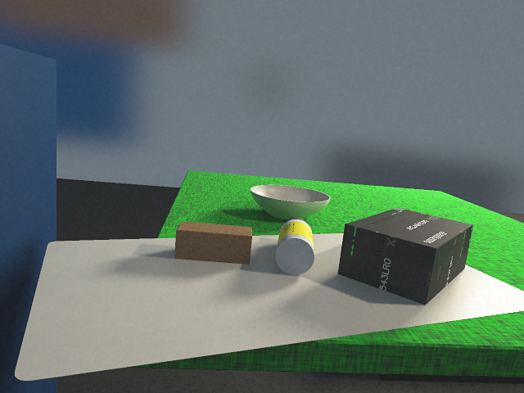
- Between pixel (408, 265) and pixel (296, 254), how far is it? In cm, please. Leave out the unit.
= 11.5
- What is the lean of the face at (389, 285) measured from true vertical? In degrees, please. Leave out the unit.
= 0
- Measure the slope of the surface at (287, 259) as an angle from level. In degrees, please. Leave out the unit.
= 90
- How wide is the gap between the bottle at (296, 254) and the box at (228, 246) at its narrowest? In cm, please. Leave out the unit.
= 2.9
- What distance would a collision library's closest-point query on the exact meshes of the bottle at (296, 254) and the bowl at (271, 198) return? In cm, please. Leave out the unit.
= 8.1
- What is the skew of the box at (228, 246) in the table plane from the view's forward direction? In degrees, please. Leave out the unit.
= 86
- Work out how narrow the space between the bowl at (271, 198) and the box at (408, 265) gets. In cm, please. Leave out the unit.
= 12.5
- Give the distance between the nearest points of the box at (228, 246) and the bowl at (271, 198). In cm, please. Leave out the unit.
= 15.3
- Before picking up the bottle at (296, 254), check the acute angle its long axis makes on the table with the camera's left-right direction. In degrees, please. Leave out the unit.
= 85
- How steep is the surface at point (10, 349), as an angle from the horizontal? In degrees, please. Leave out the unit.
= 90
